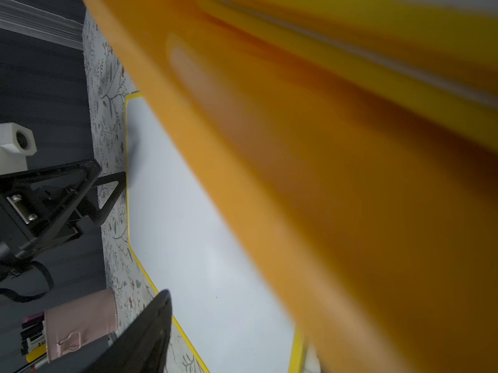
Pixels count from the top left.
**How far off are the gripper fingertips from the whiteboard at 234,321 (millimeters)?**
Roughly 62 millimeters.

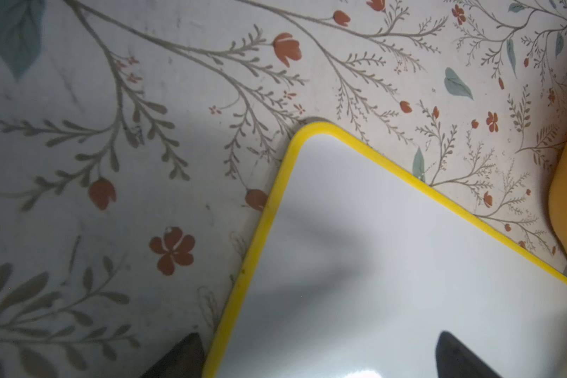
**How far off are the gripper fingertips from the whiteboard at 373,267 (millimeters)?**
Roughly 53 millimeters.

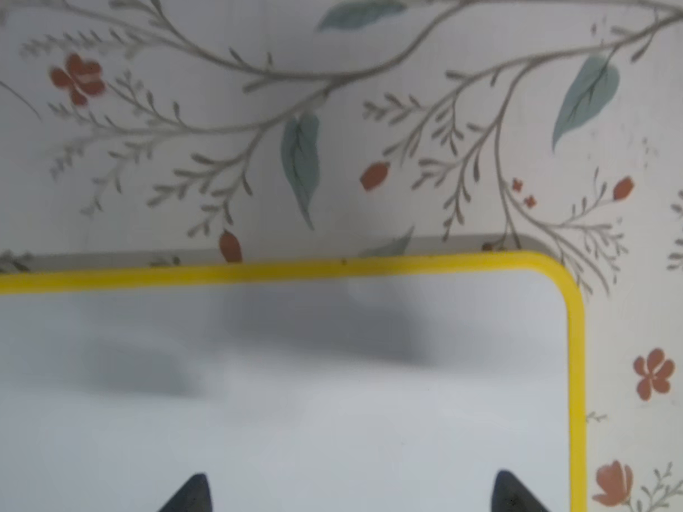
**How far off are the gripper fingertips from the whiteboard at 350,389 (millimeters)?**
Roughly 35 millimeters.

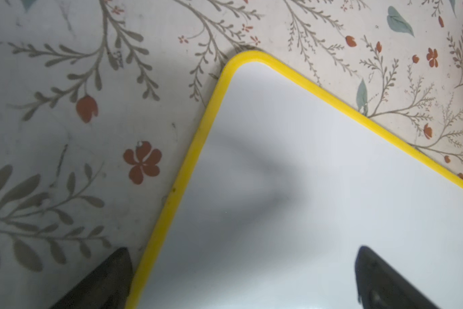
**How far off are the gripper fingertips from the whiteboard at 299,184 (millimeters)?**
Roughly 54 millimeters.

